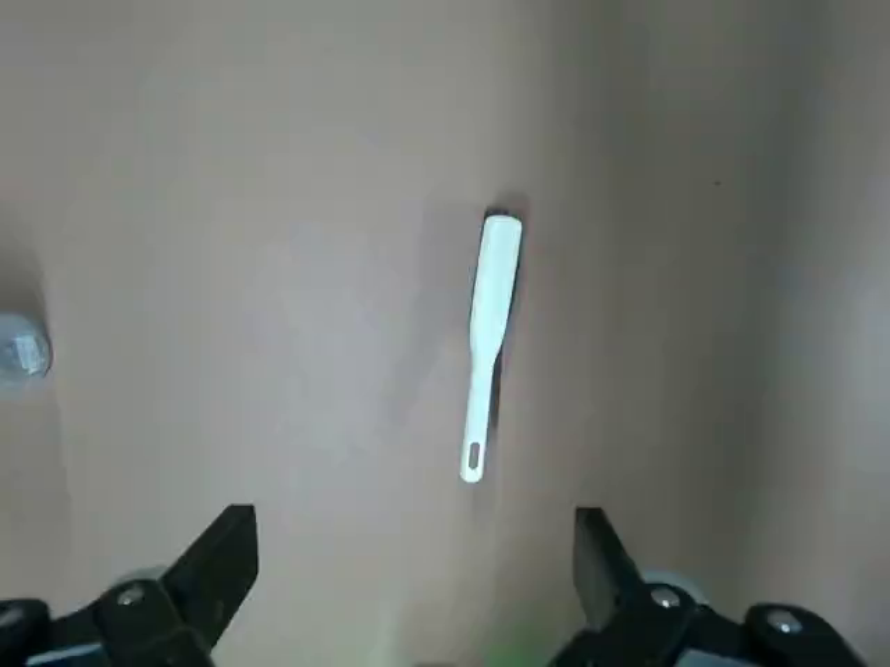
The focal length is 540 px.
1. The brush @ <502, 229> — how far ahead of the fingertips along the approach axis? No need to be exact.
40 centimetres.
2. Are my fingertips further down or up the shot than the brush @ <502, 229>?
Down.
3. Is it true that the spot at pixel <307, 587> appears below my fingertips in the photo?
Yes.
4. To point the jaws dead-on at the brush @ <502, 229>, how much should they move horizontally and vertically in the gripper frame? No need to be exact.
Right 6 centimetres, up 11 centimetres.
